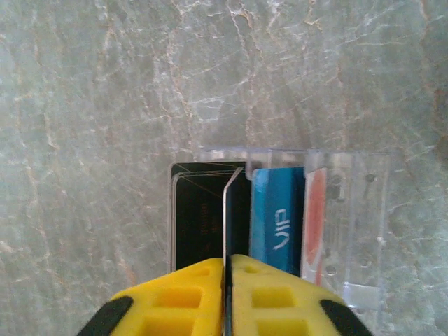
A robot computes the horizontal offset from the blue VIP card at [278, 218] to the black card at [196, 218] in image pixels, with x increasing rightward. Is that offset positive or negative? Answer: Negative.
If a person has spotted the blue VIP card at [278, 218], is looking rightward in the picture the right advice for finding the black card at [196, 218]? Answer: No.
